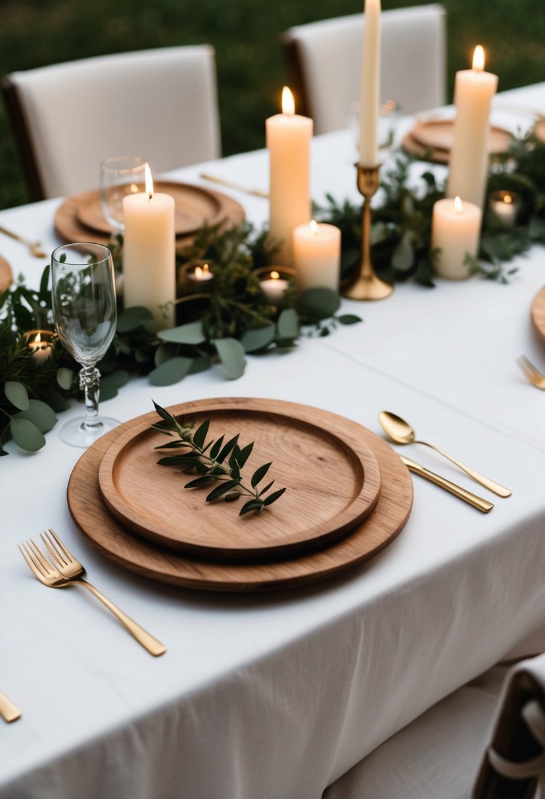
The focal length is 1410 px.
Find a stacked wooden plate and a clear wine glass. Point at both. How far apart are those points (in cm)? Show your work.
Stacked wooden plate: at (214, 533), depth ≈ 129.5 cm
Clear wine glass: at (85, 325), depth ≈ 141.4 cm
Gap in the image plane ≈ 24.0 cm
Depth gap = 141.4 - 129.5 = 11.9 cm
Total distance = sqrt(gap in the image plane^2 + depth gap^2) = sqrt(24.0^2 + 11.9^2) = 26.8 cm
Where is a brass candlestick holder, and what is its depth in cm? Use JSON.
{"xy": [367, 271], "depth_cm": 183.5}
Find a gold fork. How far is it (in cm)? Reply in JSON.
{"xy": [75, 574], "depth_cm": 127.8}
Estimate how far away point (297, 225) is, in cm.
182.7
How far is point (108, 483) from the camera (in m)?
1.338
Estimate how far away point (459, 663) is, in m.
1.431
